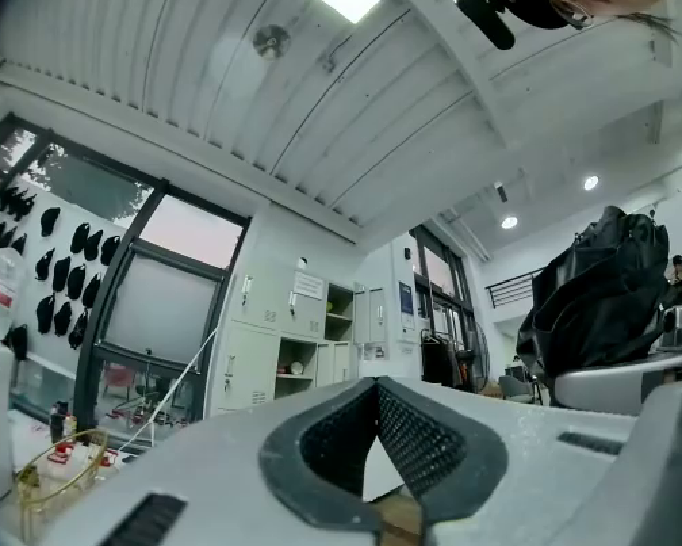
Give the pixel coordinates of the lockers. -> 255,367
Please report the distance between the lens and the surface at 463,304. A rough figure will do. -> about 4.6 meters
Can you measure the surface at 338,212 to the surface at 371,298? A rough figure will do. -> about 1.3 meters
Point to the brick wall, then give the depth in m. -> not in frame
